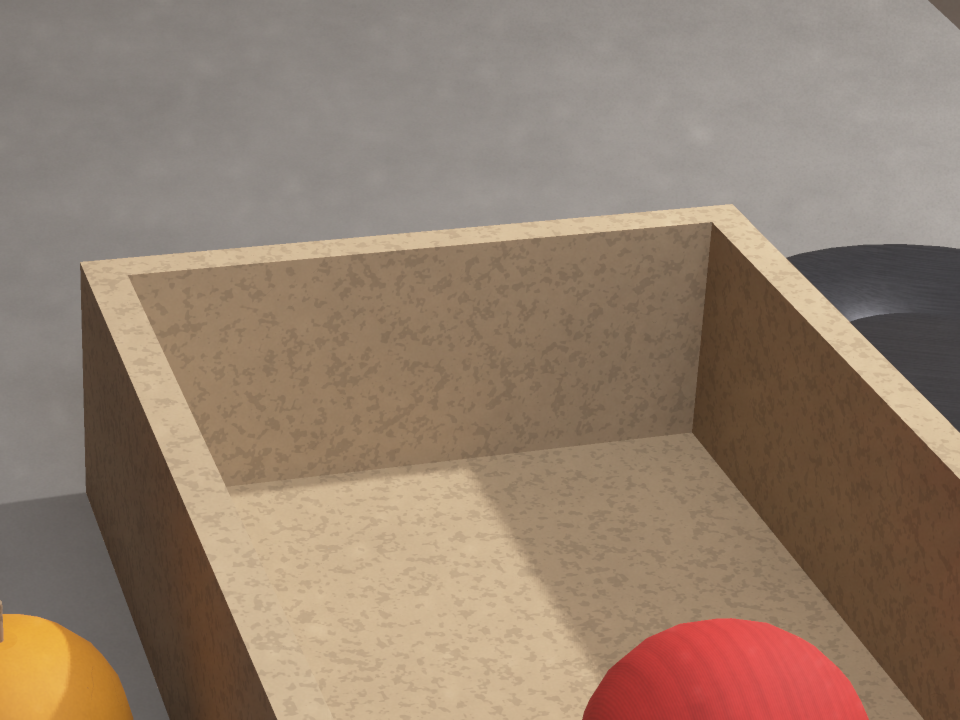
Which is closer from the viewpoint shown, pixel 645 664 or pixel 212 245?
pixel 645 664

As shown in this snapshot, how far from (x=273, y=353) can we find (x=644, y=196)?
27.0 centimetres

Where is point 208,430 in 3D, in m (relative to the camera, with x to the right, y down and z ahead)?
(-0.079, 0.021, 0.752)

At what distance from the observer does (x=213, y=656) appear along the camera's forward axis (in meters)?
0.594

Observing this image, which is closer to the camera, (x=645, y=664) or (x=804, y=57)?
(x=645, y=664)

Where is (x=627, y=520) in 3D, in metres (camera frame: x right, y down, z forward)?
(0.043, 0.047, 0.756)

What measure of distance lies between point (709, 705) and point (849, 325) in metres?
0.189

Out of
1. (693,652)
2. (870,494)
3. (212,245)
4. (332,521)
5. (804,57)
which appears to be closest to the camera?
(693,652)

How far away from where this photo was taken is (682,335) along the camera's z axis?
0.789 m

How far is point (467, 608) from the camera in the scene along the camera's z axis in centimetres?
70.9

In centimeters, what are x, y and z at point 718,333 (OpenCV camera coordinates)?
(7.2, -0.8, 77.8)

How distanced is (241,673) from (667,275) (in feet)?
0.842

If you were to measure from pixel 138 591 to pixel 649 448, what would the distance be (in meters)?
0.183

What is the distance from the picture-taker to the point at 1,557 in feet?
2.385

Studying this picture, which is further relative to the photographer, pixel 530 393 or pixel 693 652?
pixel 530 393

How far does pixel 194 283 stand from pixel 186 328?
0.046ft

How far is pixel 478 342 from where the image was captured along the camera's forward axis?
2.517ft

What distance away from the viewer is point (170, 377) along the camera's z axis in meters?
0.668

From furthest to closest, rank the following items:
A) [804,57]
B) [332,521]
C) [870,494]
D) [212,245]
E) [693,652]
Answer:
[804,57] > [212,245] > [332,521] > [870,494] > [693,652]

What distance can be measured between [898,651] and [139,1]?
0.587 meters

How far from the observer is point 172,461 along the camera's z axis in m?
0.628

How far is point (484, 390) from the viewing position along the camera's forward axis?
775 millimetres

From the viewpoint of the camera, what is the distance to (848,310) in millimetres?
884
